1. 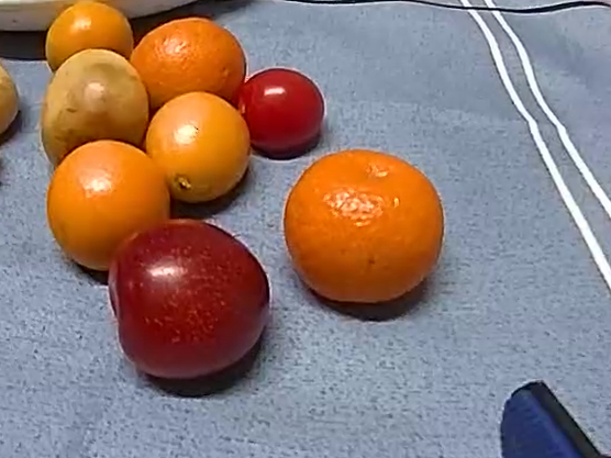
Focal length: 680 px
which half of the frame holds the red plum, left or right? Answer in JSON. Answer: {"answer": "left"}
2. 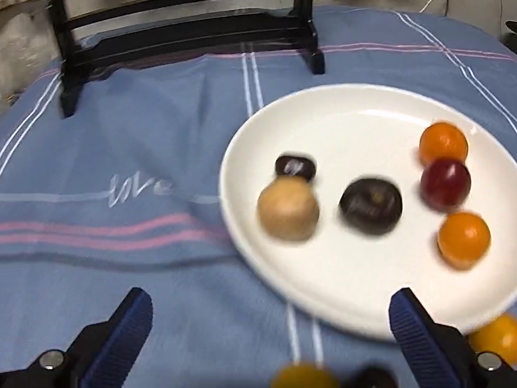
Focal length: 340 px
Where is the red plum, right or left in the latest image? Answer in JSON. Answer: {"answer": "right"}
